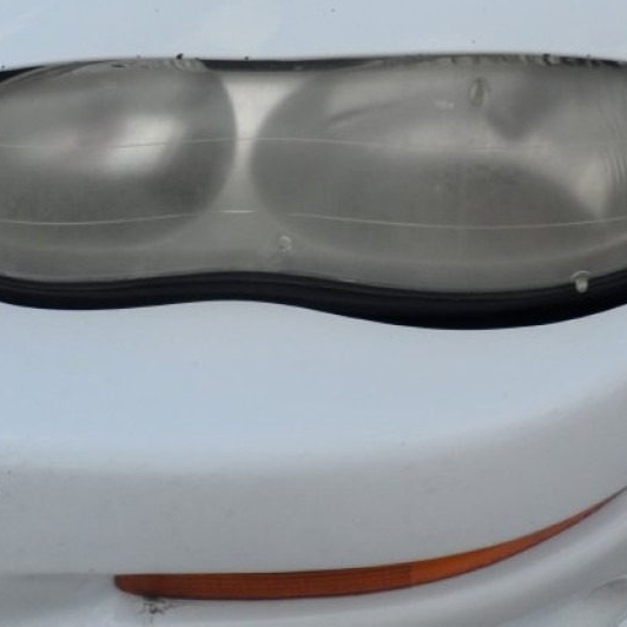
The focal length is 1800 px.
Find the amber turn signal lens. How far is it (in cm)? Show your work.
Pixel: (332, 578)
Edges: (121, 588), (600, 506)
Size in pixels = √((600 - 121)² + (588 - 506)²) = 486 px
Real size ≈ 24.2 cm
Depth = focal length × real size / size in pixels = 1800 × 24.2 / 486 = 89.6 cm
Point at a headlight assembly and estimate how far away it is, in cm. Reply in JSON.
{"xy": [335, 187], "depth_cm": 92.3}
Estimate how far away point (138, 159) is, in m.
0.92
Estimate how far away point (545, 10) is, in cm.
90.6
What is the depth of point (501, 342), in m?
0.90
